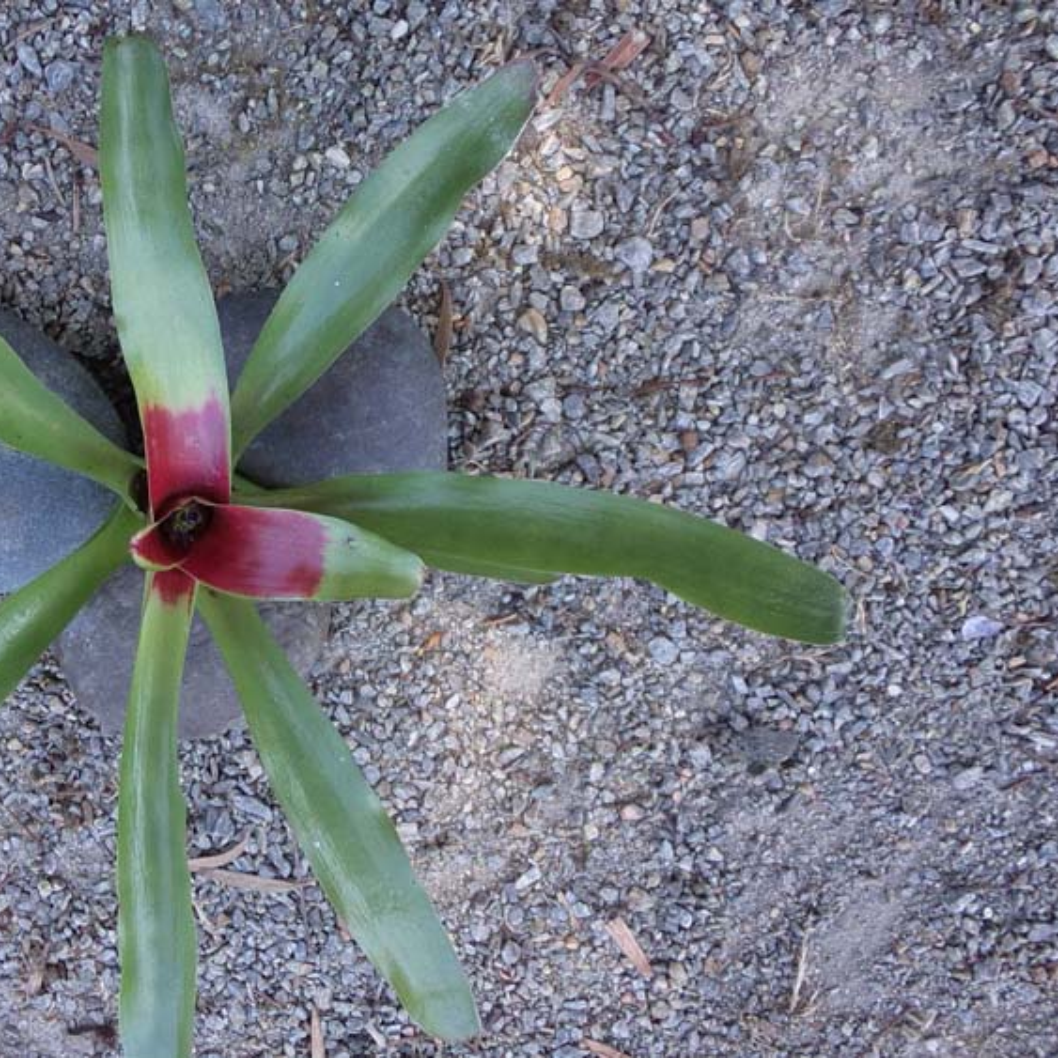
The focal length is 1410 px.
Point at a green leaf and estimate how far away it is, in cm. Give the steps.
Pixel: (587, 540)
Edges: (254, 500), (846, 602)
Size in pixels = sqrt((846 - 254)^2 + (602 - 500)^2) = 601 px
True size: about 26.0 cm
Depth = focal length * true size / size in pixels = 1410 * 26.0 / 601 = 61.0 cm
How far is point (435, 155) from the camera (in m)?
0.658
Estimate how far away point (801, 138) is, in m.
0.889
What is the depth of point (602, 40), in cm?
88.7
